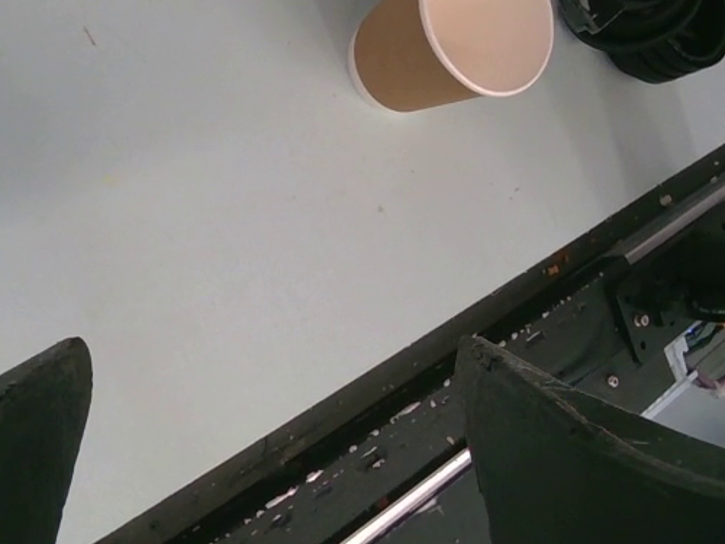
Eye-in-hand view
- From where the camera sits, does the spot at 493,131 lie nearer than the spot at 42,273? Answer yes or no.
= no
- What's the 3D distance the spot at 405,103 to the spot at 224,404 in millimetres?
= 205
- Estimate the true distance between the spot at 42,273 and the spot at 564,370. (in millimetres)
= 367
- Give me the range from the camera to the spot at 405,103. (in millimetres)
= 379
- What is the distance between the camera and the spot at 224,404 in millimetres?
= 342
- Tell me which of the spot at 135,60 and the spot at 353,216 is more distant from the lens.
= spot at 353,216
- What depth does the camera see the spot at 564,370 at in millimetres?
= 482
